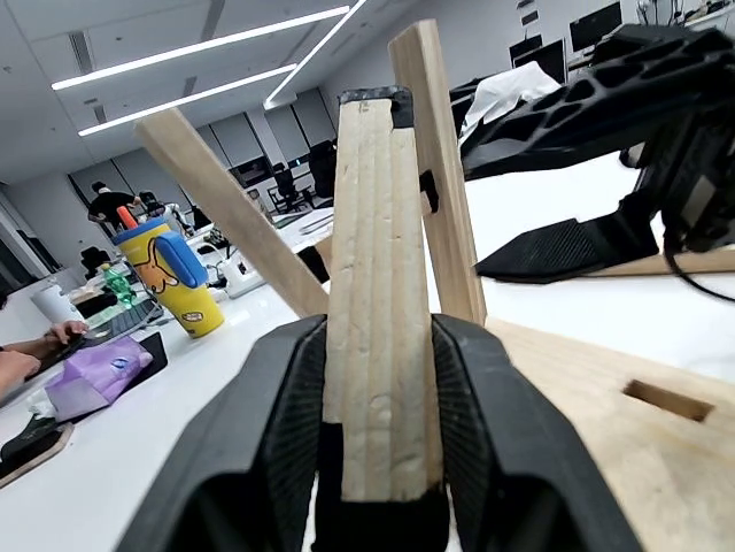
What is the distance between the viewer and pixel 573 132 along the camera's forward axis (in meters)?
0.120

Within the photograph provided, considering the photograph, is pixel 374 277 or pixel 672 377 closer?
pixel 374 277

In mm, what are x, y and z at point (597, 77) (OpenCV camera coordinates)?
(80, -80, 124)

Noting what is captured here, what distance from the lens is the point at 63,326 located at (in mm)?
962

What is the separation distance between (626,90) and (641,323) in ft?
0.656

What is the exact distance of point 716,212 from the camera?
129 mm

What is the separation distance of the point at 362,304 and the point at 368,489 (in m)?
0.044

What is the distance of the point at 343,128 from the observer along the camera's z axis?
12.5 cm

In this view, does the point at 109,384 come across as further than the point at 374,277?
Yes

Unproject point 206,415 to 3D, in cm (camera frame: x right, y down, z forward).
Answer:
(-2.8, 1.9, 5.8)

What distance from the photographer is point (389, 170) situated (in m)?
0.115

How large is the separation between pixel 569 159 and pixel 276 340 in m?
0.117

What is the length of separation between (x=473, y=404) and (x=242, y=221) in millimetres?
164

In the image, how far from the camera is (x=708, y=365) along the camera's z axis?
0.675 feet

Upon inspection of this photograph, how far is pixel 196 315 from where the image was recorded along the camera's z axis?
616 millimetres

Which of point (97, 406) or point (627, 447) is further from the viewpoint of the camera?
point (97, 406)

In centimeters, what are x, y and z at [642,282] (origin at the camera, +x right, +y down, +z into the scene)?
(22.5, -1.6, 29.3)

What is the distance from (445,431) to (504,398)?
2.1 centimetres

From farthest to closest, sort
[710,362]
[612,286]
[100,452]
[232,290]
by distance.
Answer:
1. [232,290]
2. [100,452]
3. [612,286]
4. [710,362]

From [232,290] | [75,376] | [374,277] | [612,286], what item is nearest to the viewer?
[374,277]

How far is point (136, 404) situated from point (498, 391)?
22.13 inches

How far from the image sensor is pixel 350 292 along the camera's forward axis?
0.097 m

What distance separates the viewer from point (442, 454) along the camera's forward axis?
78 millimetres
